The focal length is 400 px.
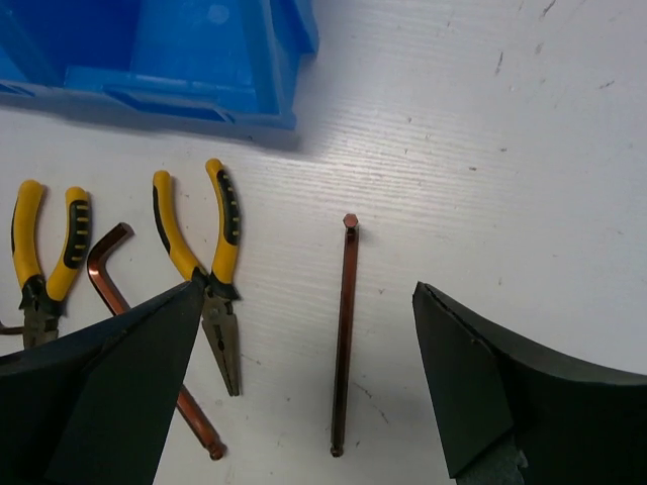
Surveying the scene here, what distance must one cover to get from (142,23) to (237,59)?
0.08 m

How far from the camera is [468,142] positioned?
0.25 meters

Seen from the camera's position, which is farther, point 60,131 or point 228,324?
point 60,131

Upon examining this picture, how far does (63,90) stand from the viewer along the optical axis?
24.3 cm

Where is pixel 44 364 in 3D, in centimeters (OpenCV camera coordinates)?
(-5.1, 2.1, 7.2)

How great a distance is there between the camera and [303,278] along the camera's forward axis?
0.886ft

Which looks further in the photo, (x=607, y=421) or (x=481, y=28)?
(x=481, y=28)

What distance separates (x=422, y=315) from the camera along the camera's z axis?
0.460 feet

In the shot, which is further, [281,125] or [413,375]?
[413,375]

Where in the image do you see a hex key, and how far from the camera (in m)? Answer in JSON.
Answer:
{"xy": [193, 415], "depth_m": 0.276}

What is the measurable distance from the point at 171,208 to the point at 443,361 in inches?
8.85

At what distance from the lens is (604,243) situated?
9.47 inches

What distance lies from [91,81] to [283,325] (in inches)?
7.62

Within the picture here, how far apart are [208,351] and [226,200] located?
108 millimetres

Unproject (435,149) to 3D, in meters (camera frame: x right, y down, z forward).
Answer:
(0.072, -0.065, 0.256)

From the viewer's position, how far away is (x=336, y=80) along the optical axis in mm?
266

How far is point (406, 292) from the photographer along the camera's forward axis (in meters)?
0.26

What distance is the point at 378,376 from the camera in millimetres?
262
